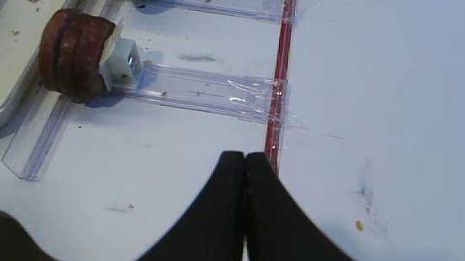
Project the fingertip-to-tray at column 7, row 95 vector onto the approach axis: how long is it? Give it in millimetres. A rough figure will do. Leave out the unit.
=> 171
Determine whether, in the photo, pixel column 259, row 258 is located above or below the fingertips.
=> below
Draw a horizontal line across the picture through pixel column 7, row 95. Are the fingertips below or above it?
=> below
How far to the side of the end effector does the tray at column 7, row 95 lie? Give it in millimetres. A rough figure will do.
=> left by 169
